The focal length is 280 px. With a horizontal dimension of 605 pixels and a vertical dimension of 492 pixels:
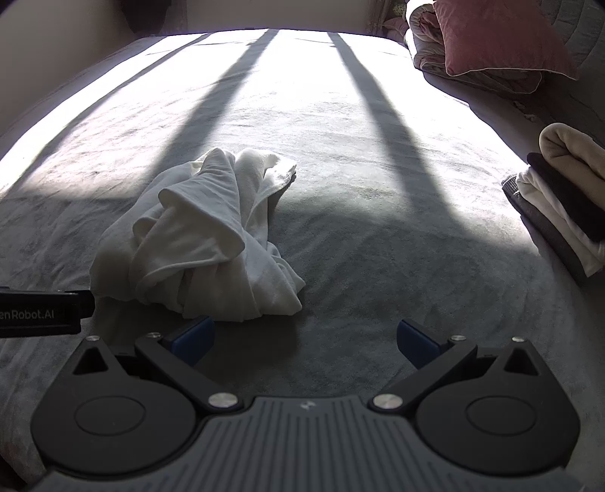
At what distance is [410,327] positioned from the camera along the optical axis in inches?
4.54

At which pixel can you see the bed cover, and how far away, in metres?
[378,226], 0.247 metres

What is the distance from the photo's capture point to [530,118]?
54.3 cm

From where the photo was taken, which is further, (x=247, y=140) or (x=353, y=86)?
(x=353, y=86)

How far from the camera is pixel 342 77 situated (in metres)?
0.531

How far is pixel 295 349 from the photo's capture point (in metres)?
0.177

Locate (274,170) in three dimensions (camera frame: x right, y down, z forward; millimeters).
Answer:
(-32, -83, 278)

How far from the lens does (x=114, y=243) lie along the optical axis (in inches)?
5.65

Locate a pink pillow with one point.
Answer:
[498,38]

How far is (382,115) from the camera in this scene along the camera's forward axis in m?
0.409

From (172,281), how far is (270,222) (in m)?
0.112

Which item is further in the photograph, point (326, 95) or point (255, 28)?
point (255, 28)

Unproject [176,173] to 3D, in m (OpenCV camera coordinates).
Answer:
(-0.116, -0.070, 0.227)

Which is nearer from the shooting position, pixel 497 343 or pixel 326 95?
pixel 497 343

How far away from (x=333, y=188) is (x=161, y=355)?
0.237m

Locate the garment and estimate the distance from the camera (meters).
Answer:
(204, 242), 0.166 meters

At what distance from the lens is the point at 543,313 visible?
192 mm

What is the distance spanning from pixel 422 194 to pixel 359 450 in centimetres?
28.7

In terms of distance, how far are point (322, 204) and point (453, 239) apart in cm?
13.0

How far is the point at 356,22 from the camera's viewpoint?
167.0cm
